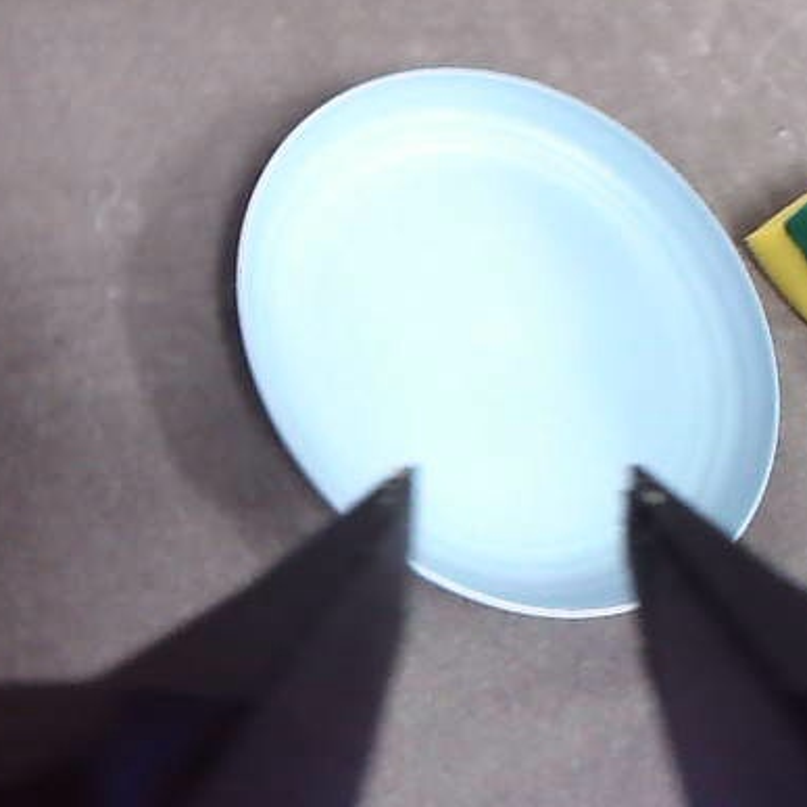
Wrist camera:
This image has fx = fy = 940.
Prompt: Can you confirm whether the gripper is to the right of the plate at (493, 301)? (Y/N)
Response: Y

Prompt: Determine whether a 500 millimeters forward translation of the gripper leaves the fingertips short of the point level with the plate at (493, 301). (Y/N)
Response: N

